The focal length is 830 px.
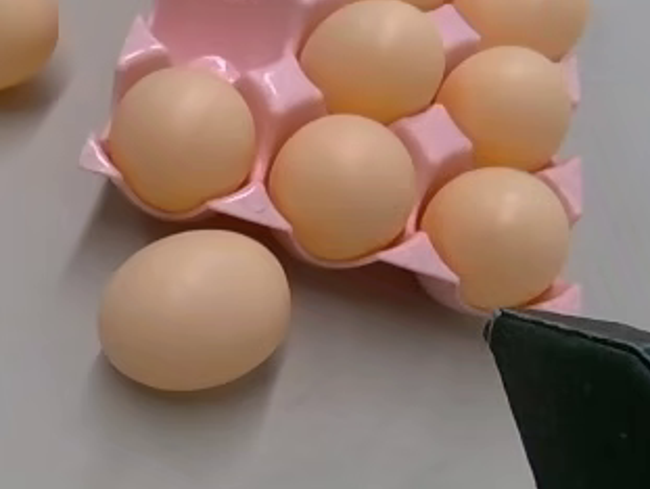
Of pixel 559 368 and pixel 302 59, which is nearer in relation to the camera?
pixel 559 368

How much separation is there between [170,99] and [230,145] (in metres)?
0.020

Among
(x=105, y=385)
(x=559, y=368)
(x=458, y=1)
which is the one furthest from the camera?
(x=458, y=1)

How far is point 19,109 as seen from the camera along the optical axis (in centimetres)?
24.1

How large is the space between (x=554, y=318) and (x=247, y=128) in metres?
0.128

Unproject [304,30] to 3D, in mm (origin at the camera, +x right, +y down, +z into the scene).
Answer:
(-7, -66, 259)

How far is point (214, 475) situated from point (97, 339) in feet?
0.150

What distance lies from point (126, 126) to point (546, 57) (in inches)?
5.75

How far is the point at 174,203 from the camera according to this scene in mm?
210

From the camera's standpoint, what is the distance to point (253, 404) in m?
0.207

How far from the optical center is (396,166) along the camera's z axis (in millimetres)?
217

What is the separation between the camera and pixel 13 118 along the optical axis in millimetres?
239

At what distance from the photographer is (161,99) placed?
20.9 centimetres

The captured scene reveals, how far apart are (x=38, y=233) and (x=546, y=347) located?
16.2 cm

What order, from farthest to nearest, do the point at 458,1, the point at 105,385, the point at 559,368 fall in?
the point at 458,1 → the point at 105,385 → the point at 559,368

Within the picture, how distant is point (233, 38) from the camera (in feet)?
0.873

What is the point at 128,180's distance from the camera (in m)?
0.209

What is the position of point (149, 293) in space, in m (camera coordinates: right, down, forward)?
(-0.040, 0.011, 0.186)

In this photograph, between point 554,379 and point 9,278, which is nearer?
point 554,379

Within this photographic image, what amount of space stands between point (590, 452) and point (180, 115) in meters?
0.145

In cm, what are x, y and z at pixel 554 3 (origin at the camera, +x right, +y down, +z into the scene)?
(7.2, -7.7, 28.1)

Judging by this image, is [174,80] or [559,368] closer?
[559,368]

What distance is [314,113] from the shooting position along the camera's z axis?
23.9cm
